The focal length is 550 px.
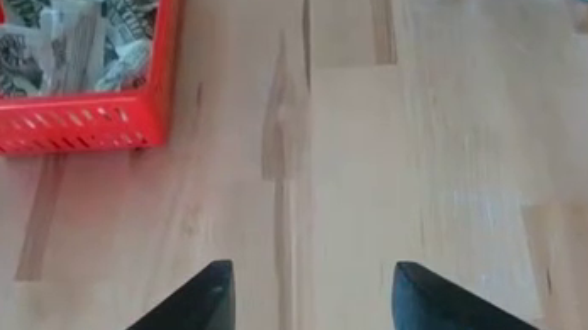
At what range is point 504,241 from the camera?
226 mm

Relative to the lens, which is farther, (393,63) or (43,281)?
(393,63)

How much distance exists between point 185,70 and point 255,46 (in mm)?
38

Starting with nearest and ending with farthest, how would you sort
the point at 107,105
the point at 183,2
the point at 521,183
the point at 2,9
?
the point at 107,105 → the point at 521,183 → the point at 2,9 → the point at 183,2

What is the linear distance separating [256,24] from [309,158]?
0.294ft

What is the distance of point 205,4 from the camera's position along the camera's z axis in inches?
12.18

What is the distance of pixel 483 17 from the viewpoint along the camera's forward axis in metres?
0.287

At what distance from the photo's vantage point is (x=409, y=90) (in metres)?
0.268

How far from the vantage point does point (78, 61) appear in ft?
0.807

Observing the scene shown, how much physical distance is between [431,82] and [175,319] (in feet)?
0.716

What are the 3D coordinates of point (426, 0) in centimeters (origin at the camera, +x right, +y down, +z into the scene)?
(6.9, -8.6, 29.7)

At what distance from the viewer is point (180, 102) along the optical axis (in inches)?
10.84

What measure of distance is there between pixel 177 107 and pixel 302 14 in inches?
3.37

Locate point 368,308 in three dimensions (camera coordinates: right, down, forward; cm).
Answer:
(2.9, 5.7, 21.6)

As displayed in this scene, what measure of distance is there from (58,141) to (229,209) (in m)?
0.084

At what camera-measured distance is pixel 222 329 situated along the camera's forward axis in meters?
0.085

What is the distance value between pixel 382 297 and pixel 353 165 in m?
0.062

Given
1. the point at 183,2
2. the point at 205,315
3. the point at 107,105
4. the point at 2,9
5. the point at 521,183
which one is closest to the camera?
the point at 205,315

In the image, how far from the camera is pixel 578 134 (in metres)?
0.249

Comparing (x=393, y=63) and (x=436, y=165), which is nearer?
(x=436, y=165)

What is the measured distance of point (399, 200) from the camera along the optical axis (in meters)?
0.239

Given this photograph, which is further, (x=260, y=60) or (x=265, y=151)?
(x=260, y=60)

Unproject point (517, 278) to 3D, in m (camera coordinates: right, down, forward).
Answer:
(0.087, 0.045, 0.217)
